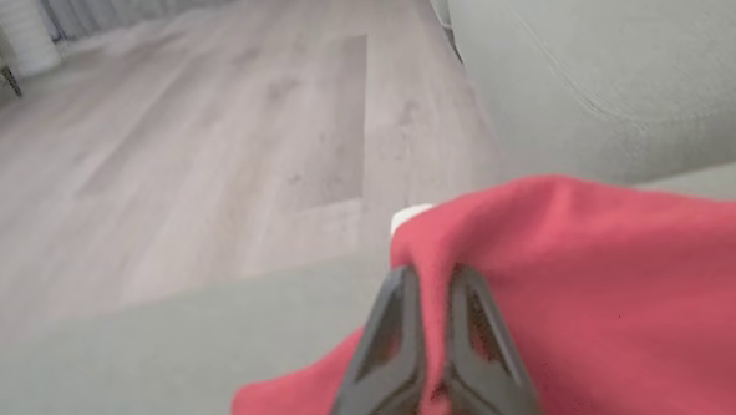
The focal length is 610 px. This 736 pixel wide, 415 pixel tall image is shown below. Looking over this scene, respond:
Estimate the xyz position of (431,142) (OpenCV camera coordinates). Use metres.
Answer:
(0.136, -0.136, 1.299)

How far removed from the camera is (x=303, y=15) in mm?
2721

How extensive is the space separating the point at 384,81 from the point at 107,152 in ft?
2.561

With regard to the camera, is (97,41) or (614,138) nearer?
(614,138)

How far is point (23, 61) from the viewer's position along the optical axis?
2827 millimetres

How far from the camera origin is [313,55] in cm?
210.8

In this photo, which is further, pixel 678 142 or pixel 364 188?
pixel 364 188

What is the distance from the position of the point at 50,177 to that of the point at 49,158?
0.609ft

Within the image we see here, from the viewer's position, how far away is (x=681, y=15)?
0.558 meters

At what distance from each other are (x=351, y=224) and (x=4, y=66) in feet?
7.017

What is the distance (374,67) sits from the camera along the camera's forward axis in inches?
72.23

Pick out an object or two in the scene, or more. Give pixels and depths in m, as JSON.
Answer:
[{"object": "wooden floor", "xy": [132, 135], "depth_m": 1.839}]

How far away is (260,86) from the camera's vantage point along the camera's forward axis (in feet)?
6.372

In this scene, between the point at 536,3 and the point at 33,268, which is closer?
the point at 536,3

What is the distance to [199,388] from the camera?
0.270m

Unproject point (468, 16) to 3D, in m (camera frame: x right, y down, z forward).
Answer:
(0.184, -0.344, 1.109)

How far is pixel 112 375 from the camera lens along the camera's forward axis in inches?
11.76

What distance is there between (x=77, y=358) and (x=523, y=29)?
0.619 metres
